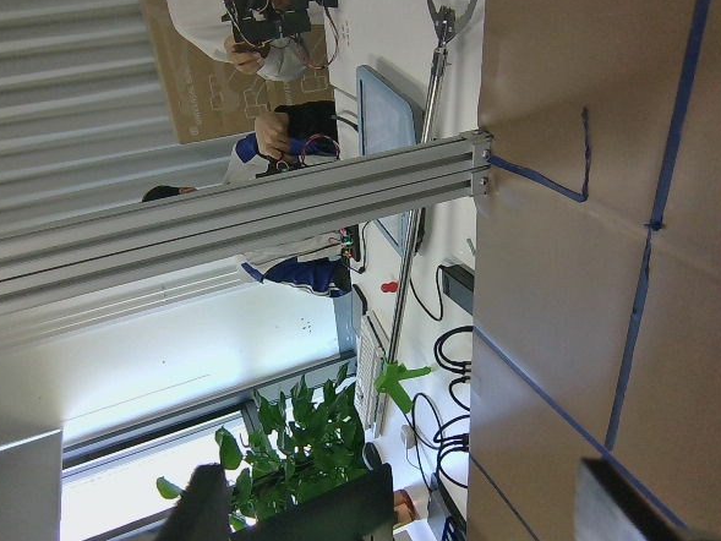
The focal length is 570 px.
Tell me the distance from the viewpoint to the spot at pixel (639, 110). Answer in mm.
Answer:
422 mm
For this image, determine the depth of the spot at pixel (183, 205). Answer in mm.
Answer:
499 mm
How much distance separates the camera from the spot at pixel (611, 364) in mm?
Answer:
524 mm
